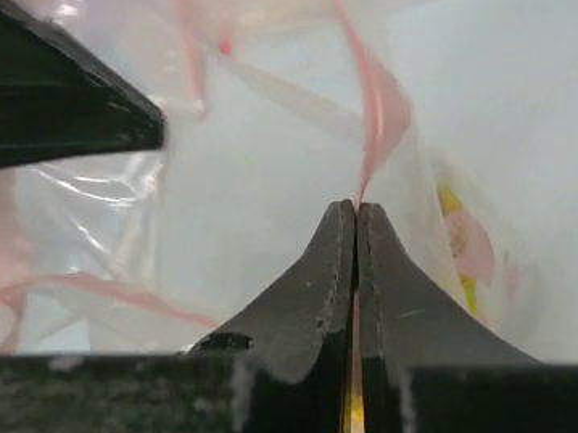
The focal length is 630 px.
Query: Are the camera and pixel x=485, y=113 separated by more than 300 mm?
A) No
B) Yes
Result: B)
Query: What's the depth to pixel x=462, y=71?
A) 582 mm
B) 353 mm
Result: A)
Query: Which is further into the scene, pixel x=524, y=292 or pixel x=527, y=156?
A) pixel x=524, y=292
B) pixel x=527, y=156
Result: B)
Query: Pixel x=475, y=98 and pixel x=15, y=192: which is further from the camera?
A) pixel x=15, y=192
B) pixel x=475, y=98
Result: B)
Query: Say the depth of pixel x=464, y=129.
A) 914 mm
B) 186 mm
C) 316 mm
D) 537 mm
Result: D)
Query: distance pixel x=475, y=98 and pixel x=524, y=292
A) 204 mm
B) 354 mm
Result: A)
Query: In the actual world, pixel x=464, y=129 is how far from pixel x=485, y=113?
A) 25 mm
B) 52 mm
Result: A)
